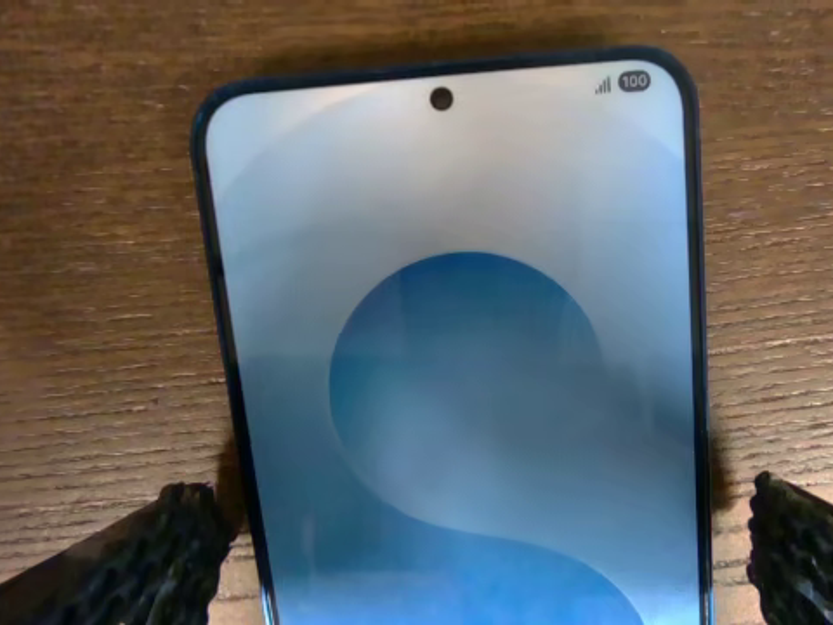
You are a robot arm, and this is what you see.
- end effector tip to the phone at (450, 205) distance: 2.0 in
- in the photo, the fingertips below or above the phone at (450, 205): below
